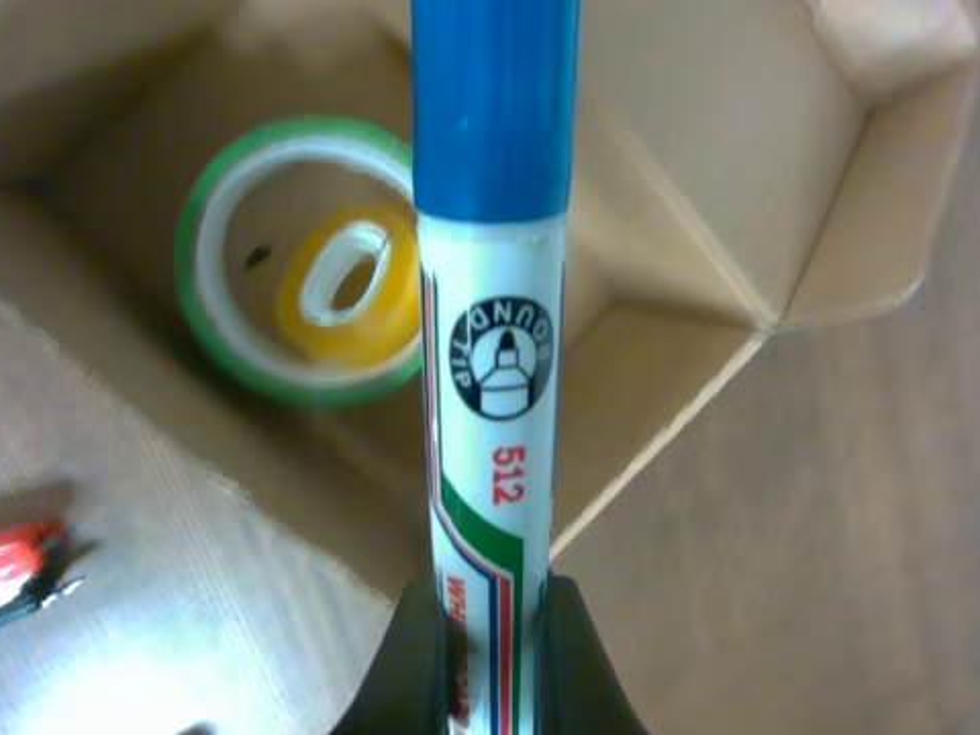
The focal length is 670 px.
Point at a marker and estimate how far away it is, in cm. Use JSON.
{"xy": [493, 43], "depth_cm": 5.8}
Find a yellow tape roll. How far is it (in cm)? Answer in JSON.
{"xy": [358, 335], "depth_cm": 22.7}
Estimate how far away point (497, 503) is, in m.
0.07
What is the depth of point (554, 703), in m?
0.06
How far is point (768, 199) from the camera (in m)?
0.21
